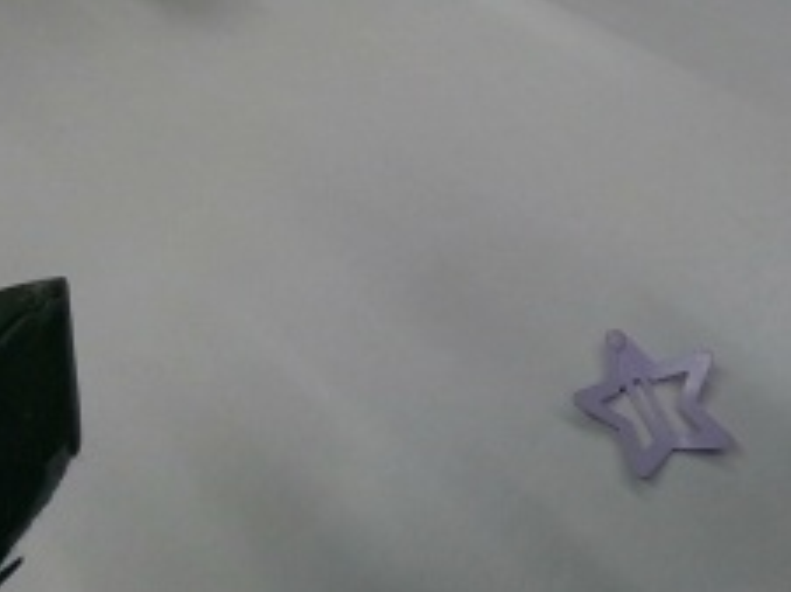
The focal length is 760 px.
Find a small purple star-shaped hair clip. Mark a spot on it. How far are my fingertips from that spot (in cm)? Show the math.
Where the fingertips would meet: pixel (430, 289), depth: about 11.2 cm
Small purple star-shaped hair clip: pixel (631, 373), depth: about 15.0 cm
Ahead = object depth - fingertip depth = 15.0 - 11.2 = 3.8 cm
Right of the fingertips: about 4.3 cm
Down from the fingertips: about 1.9 cm
Straight-line distance = sqrt(ahead^2 + right^2 + down^2) = sqrt(3.8^2 + 4.3^2 + 1.9^2) = 6.0 cm
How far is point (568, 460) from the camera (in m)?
0.141
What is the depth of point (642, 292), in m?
0.161
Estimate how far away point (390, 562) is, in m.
0.134
